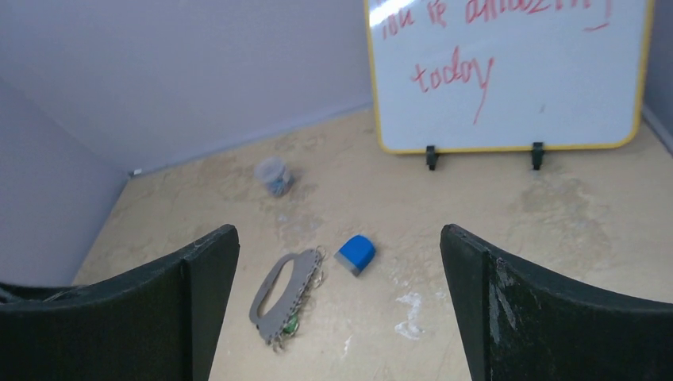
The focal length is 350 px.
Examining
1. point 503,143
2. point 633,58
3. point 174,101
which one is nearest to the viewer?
point 633,58

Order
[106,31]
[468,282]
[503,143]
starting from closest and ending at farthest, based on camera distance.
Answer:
1. [468,282]
2. [503,143]
3. [106,31]

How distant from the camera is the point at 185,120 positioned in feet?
2.676

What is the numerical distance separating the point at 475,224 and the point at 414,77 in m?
0.237

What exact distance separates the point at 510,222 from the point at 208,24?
61.7 cm

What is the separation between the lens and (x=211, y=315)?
0.118m

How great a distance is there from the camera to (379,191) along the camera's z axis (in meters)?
0.573

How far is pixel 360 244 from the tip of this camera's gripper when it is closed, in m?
0.355

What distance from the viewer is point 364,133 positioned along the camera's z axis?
0.674 metres

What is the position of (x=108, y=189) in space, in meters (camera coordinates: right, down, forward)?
(-0.635, -0.019, 0.924)

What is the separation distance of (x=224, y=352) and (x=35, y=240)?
0.566m

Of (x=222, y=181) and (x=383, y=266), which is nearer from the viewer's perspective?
(x=383, y=266)

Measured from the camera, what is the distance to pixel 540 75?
1.462 feet

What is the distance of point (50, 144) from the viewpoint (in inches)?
31.94

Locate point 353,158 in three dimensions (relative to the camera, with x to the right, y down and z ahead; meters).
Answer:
(0.020, -0.071, 0.645)

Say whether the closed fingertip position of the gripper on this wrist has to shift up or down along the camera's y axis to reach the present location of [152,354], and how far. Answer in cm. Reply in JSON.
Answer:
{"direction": "down", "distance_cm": 2.3}

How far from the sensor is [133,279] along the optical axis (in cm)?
8.6

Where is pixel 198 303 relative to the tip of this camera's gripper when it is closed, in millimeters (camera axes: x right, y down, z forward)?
(-44, 18, -42)

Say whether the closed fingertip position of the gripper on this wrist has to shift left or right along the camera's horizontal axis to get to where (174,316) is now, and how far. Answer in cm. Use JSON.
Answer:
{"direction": "left", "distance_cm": 4.4}

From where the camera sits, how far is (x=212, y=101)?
77.0 cm

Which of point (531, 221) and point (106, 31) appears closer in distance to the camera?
point (531, 221)

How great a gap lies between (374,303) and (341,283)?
61 millimetres

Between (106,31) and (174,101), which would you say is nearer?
(106,31)

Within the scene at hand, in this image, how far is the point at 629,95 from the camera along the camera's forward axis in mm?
409

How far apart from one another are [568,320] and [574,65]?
1.554ft

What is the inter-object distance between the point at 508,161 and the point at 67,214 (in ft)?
3.139

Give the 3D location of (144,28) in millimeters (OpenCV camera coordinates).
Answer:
(-377, -318, 648)
